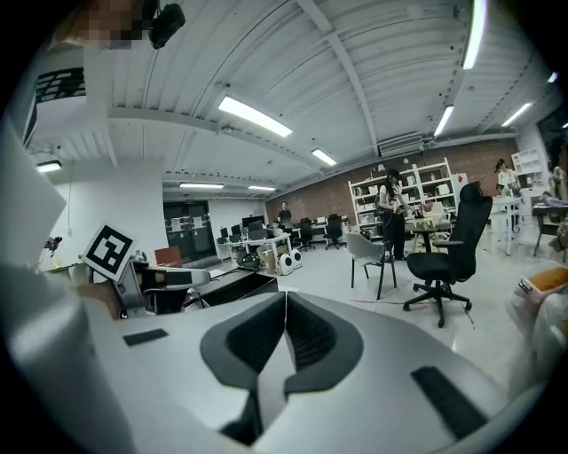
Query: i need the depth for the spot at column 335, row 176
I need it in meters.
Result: 4.95 meters
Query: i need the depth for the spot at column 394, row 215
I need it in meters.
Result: 1.90 meters
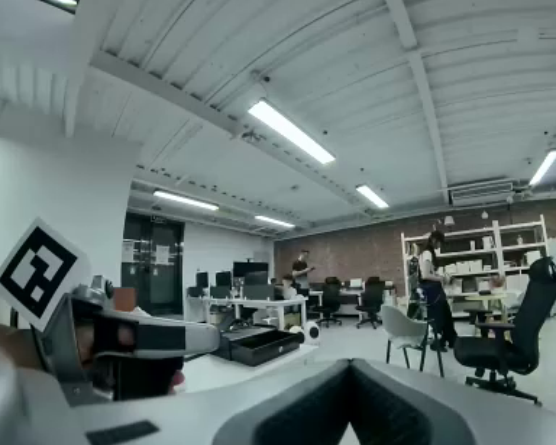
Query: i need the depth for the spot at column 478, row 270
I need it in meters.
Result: 2.99 meters
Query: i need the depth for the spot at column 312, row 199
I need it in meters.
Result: 5.31 meters
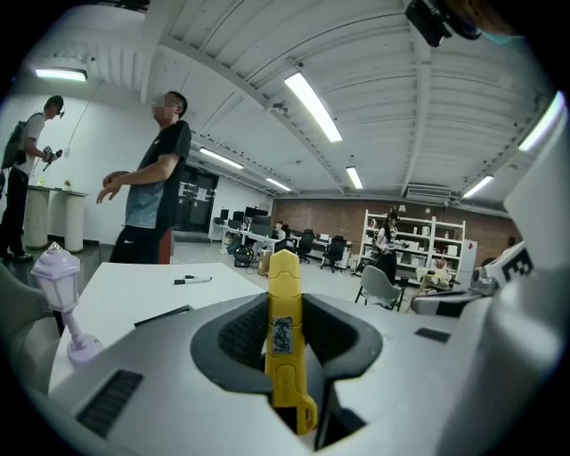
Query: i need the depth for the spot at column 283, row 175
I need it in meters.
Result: 4.91 meters
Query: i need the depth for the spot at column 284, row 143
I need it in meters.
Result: 2.89 meters
